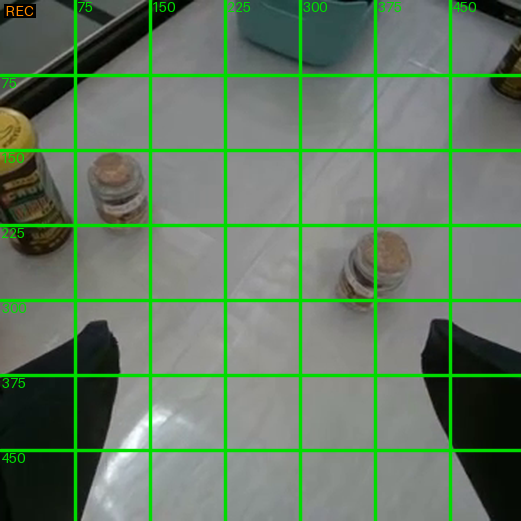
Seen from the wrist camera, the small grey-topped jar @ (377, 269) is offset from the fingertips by 3.5 in to the right.
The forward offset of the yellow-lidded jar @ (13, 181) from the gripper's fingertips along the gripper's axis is 7.9 in.
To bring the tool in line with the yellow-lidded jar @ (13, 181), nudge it left.
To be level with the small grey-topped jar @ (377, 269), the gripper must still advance 7.8 in.
